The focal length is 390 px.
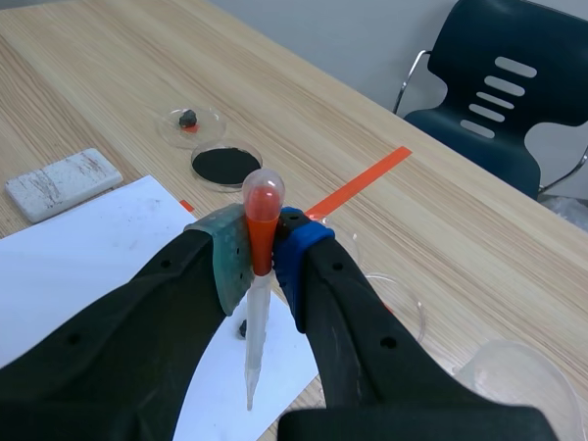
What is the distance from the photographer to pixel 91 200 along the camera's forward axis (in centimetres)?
42.5

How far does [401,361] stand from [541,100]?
1.213 meters

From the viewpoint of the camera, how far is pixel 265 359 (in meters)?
0.343

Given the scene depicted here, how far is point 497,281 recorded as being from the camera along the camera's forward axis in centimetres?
44.0

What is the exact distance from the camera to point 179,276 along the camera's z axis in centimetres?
8.4

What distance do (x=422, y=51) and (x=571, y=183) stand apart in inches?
37.76

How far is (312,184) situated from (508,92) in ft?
2.852

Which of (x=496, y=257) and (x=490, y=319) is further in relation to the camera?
(x=496, y=257)

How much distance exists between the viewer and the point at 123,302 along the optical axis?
0.073 metres

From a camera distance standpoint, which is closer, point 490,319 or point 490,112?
point 490,319

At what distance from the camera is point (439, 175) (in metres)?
0.550

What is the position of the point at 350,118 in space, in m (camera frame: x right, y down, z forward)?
(0.090, -0.165, 0.611)

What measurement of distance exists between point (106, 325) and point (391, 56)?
128.2cm

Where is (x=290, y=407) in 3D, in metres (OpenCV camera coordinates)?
(-0.003, 0.156, 0.321)

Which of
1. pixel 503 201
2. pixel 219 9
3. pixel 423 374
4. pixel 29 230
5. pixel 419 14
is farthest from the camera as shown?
pixel 419 14

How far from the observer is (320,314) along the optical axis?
8.7 centimetres

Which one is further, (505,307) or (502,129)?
(502,129)

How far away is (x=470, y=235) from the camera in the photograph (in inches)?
18.96

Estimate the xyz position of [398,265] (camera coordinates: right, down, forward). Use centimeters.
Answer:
(11.8, 5.0, 43.4)

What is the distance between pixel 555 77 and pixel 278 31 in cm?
77.7

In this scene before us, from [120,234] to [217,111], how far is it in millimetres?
252

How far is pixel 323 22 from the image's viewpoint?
112.1cm

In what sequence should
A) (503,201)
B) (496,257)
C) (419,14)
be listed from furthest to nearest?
(419,14)
(503,201)
(496,257)
